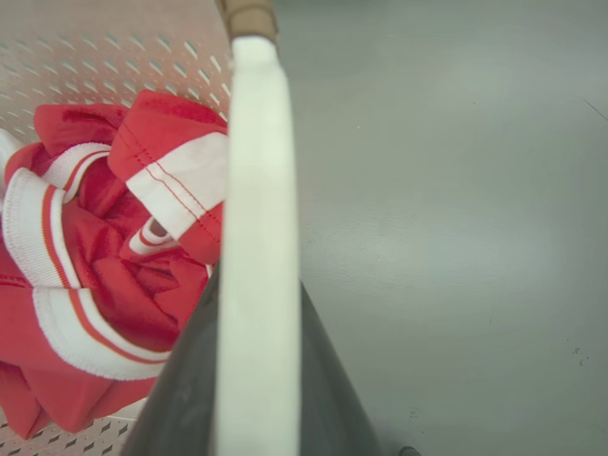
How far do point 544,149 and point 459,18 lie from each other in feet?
0.574

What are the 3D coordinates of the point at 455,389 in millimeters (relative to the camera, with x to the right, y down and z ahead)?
(153, 165, 321)

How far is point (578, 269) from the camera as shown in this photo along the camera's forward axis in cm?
34.4

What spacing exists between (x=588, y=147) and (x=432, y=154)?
16.6cm

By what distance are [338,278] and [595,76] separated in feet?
1.189

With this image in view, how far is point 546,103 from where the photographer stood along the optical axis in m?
0.375

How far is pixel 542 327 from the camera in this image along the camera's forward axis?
0.332m

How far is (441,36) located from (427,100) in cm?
7.6

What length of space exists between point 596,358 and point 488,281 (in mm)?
128

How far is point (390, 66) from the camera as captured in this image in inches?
14.78

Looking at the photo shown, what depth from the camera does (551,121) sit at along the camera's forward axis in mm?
372

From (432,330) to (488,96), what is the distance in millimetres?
263

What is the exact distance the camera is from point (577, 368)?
1.062 ft

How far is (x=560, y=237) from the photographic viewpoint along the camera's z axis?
35.1 cm

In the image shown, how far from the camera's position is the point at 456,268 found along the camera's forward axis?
1.129ft

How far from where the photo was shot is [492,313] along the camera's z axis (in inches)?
13.22

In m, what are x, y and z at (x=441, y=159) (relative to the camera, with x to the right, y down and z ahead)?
(0.147, -0.073, 0.363)

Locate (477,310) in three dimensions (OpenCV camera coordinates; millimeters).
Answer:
(178, 86, 336)
